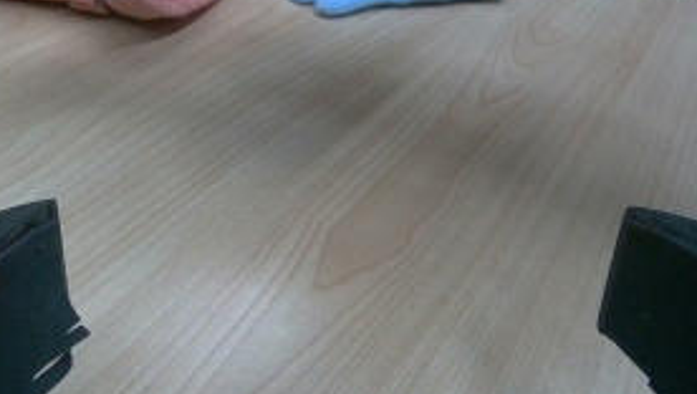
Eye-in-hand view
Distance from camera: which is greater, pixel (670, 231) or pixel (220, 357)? Pixel (220, 357)
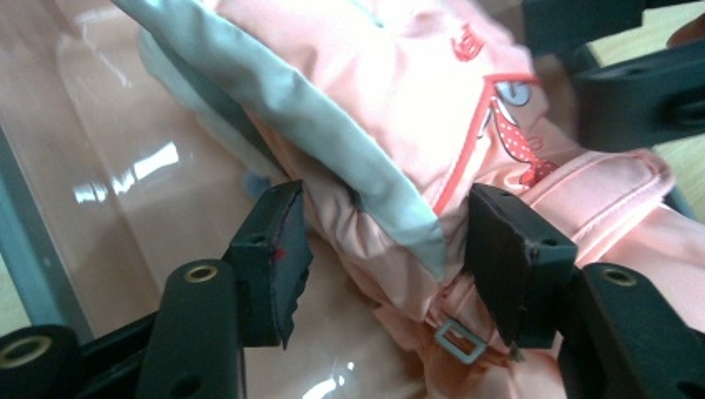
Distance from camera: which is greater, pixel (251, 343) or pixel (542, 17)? Pixel (542, 17)
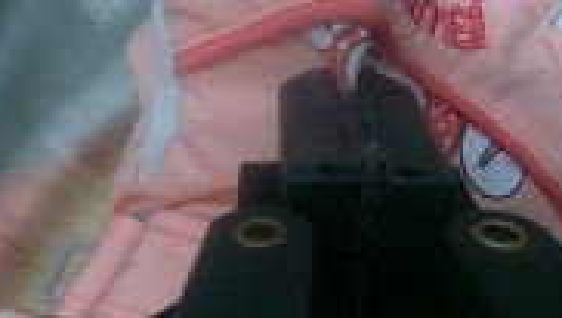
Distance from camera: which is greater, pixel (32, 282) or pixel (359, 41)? Pixel (32, 282)
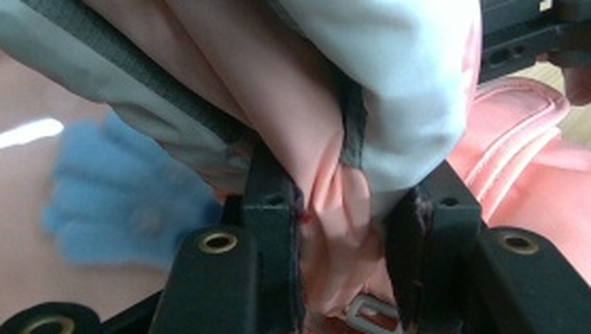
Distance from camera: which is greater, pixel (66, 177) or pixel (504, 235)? Pixel (66, 177)
